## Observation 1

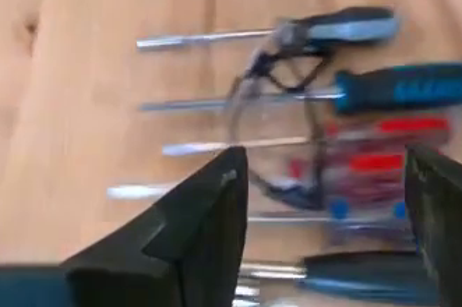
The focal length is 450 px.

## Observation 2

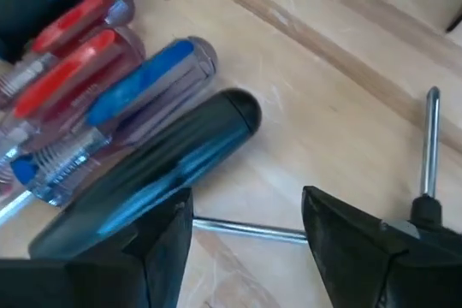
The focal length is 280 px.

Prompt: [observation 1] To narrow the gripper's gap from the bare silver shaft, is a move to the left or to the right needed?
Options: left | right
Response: left

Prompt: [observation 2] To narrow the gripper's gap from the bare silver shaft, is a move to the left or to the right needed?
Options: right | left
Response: right

